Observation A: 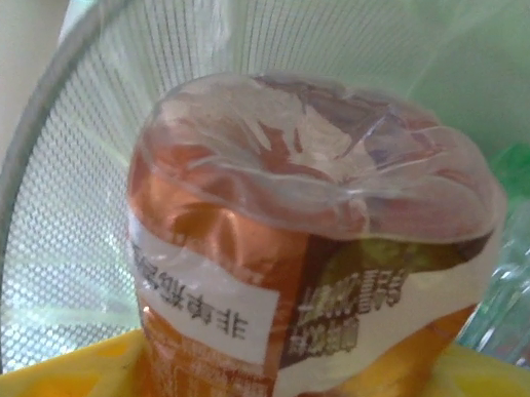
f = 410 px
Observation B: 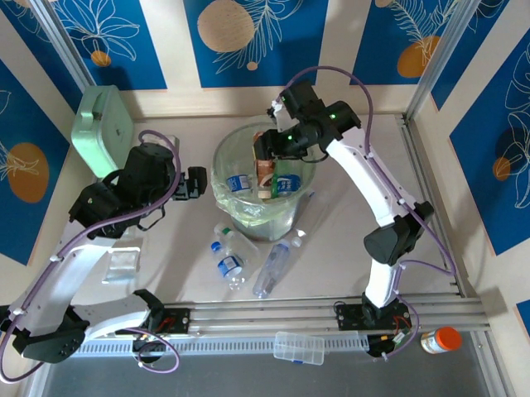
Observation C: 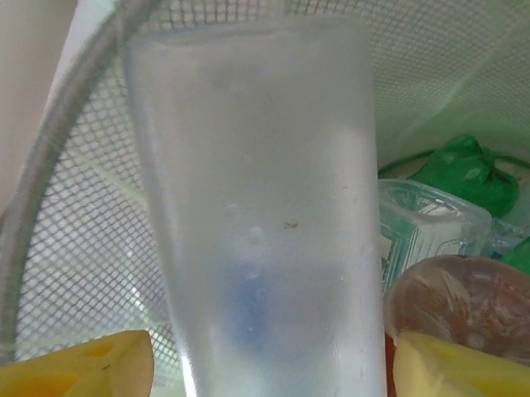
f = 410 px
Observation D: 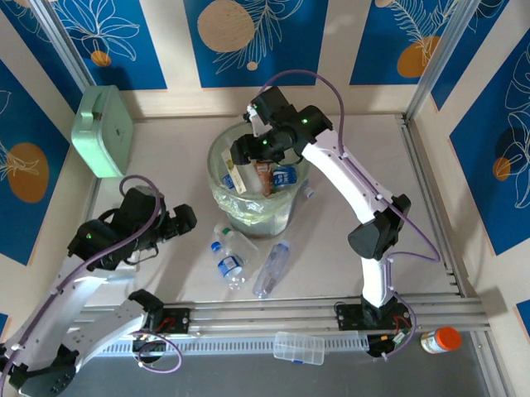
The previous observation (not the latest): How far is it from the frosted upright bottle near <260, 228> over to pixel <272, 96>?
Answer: Around 2.7 cm
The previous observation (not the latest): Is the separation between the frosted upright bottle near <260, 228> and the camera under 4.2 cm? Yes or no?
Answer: No
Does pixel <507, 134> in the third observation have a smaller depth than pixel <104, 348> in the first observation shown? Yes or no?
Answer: No
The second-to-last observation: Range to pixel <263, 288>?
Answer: Around 8.5 cm
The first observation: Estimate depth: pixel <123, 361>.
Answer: Around 7.5 cm
